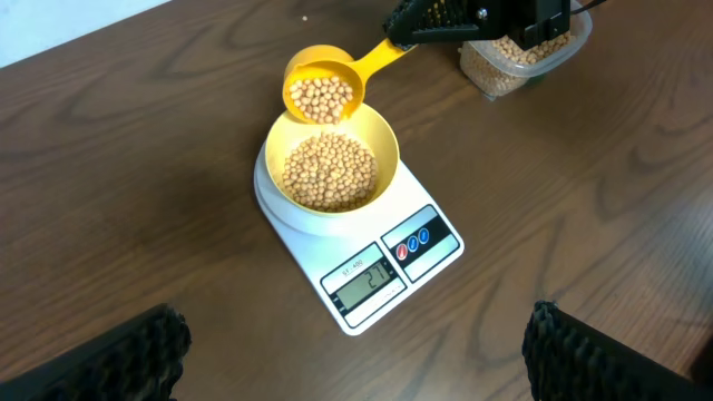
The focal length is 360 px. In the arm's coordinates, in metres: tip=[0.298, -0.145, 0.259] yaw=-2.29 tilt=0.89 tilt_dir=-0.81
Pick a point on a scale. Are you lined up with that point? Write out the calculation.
Scale: pixel (370, 254)
Where the gripper would land if lowered straight down: (327, 354)
Offset right in the image: about 0.038 m
Offset up in the image: about 0.090 m
Image right, in the arm's axes = (cos(yaw), sin(yaw)) = (cos(-2.29), sin(-2.29)) = (-0.659, -0.752)
Image up, in the arm's axes = (-sin(yaw), cos(yaw)) = (0.752, -0.659)
Move = offset right * image right + offset up * image up = 0.038 * (-0.659, -0.752) + 0.090 * (0.752, -0.659) = (0.043, -0.088) m
Target = tip + move = (0.298, -0.145) + (0.043, -0.088) = (0.341, -0.233) m
Length of the move = sqrt(0.043^2 + (-0.088)^2) = 0.098 m
Lined up (within 0.02 m)? 0.098 >= 0.02, so no
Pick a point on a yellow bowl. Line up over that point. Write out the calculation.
Yellow bowl: pixel (364, 127)
Where the gripper would land if lowered straight down: (327, 354)
Offset right in the image: about 0.027 m
Offset up in the image: about 0.207 m
Image right, in the arm's axes = (cos(yaw), sin(yaw)) = (cos(-2.29), sin(-2.29)) = (-0.659, -0.752)
Image up, in the arm's axes = (-sin(yaw), cos(yaw)) = (0.752, -0.659)
Move = offset right * image right + offset up * image up = 0.027 * (-0.659, -0.752) + 0.207 * (0.752, -0.659) = (0.138, -0.157) m
Target = tip + move = (0.298, -0.145) + (0.138, -0.157) = (0.436, -0.302) m
Length of the move = sqrt(0.138^2 + (-0.157)^2) = 0.209 m
Lined up before moving (within 0.02 m)? 0.209 >= 0.02, so no
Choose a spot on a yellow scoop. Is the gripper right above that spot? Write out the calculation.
Yellow scoop: pixel (320, 61)
Where the gripper would land if lowered straight down: (327, 354)
Offset right in the image: about -0.017 m
Offset up in the image: about 0.196 m
Image right, in the arm's axes = (cos(yaw), sin(yaw)) = (cos(-2.29), sin(-2.29)) = (-0.659, -0.752)
Image up, in the arm's axes = (-sin(yaw), cos(yaw)) = (0.752, -0.659)
Move = offset right * image right + offset up * image up = -0.017 * (-0.659, -0.752) + 0.196 * (0.752, -0.659) = (0.159, -0.116) m
Target = tip + move = (0.298, -0.145) + (0.159, -0.116) = (0.457, -0.261) m
Length of the move = sqrt(0.159^2 + (-0.116)^2) = 0.197 m
Lined up (within 0.02 m)? 0.197 >= 0.02, so no
